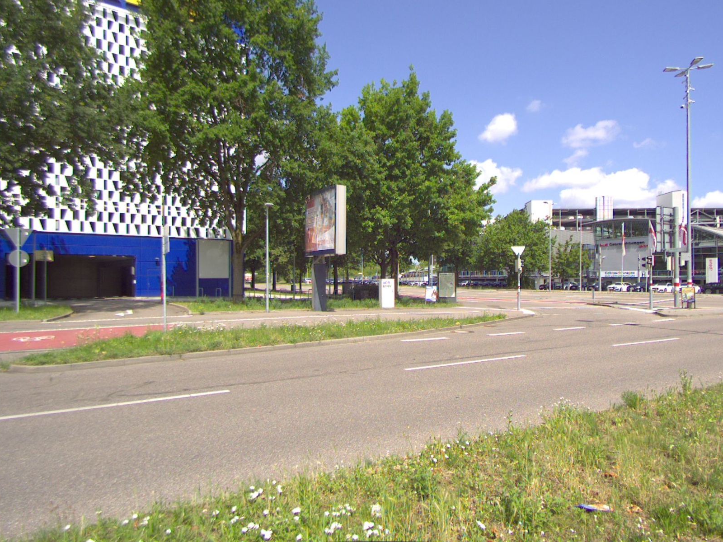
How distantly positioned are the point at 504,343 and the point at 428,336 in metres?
2.10

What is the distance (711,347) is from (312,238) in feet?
51.5

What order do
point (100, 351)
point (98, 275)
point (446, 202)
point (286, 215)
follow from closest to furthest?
point (100, 351) → point (286, 215) → point (446, 202) → point (98, 275)

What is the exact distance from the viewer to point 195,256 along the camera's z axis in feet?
99.6

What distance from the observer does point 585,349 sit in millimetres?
9395

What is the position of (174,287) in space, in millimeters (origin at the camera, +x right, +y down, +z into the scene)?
(-14869, 1284, 36125)

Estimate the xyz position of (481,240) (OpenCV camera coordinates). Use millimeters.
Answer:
(19189, -4681, 70560)

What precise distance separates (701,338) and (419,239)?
820 inches

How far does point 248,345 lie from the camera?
10178 millimetres

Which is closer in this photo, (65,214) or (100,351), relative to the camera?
(100,351)

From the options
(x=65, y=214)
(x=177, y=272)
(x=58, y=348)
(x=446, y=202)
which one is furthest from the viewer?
(x=177, y=272)

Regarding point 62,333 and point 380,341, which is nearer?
point 380,341

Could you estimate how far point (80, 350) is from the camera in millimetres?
8940

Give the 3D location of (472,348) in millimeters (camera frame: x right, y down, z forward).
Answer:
(2439, 1635, 9644)

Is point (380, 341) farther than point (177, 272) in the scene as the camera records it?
No

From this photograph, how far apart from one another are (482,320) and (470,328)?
2.76 m

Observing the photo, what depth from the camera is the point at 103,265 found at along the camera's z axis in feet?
136

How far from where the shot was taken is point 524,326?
47.6ft

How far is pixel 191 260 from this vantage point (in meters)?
36.8

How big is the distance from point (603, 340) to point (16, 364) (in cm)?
1250

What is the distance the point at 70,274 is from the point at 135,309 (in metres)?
24.1

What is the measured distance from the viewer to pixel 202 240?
1204 inches

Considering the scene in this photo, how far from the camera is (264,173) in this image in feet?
76.7
